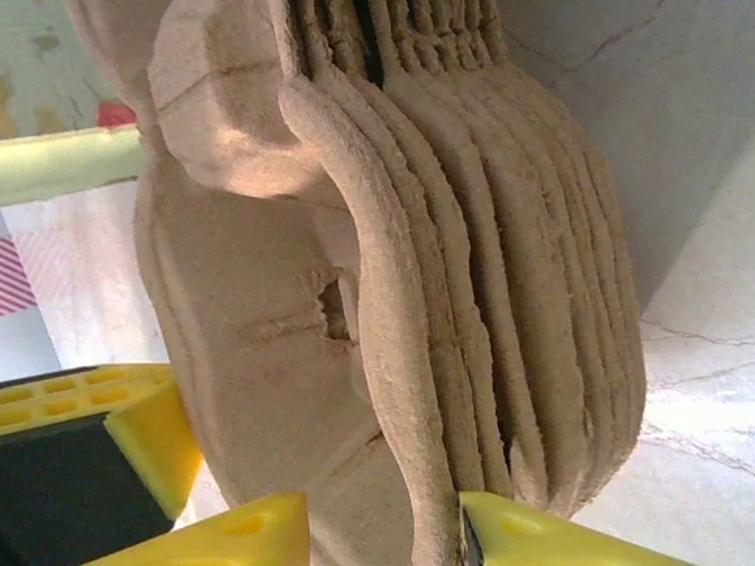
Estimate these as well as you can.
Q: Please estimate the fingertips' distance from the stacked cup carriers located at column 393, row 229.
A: 45 mm.
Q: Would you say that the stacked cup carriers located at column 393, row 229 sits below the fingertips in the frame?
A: No.
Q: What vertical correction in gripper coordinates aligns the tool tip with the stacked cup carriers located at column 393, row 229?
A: Up 43 mm.
